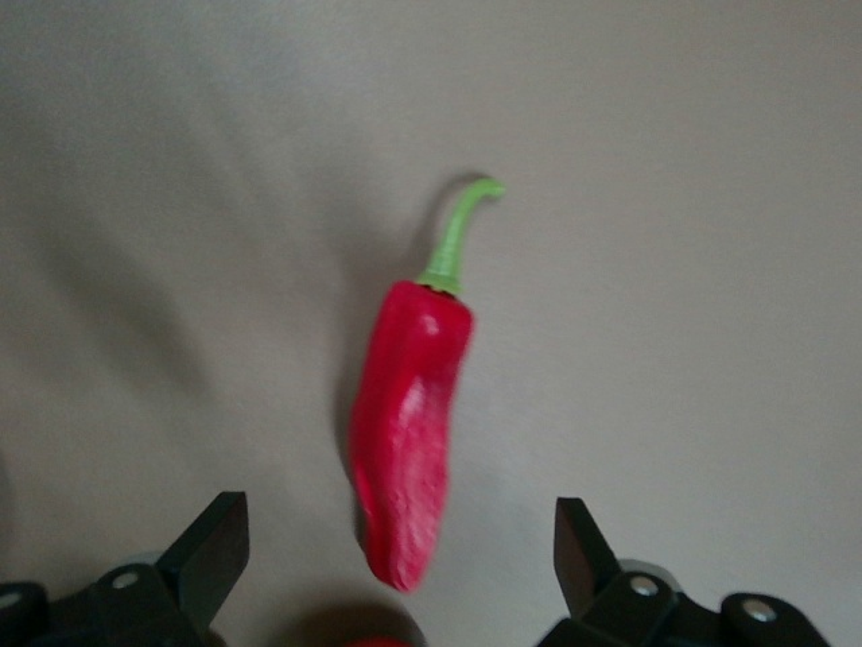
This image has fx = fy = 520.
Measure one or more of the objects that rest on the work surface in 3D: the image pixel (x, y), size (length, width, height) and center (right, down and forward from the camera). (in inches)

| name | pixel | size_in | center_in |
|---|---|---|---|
| red chili pepper | [399, 429] | [6.3, 1.5, 1.6] | [-0.3, 0.9, 7.8] |

